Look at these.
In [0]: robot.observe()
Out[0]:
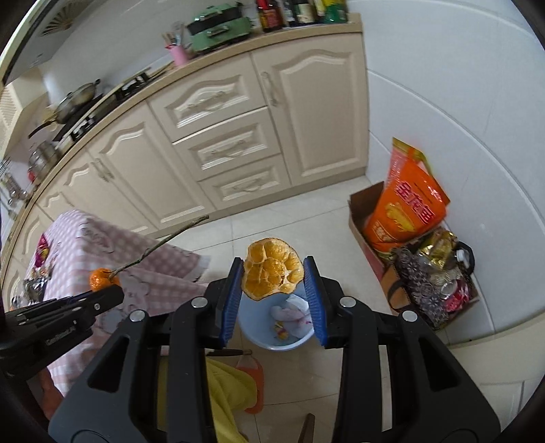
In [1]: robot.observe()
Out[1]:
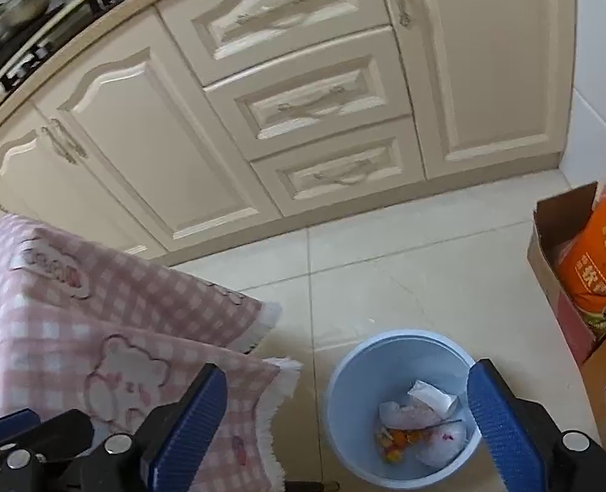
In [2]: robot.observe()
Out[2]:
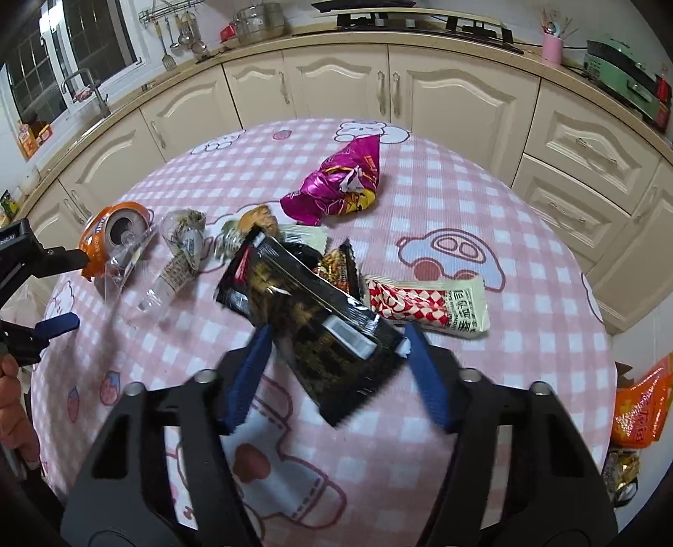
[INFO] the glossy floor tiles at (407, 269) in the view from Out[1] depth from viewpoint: 0.92 m
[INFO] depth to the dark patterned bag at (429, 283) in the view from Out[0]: 0.41 m
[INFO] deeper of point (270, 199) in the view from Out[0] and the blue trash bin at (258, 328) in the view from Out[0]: point (270, 199) in the view from Out[0]
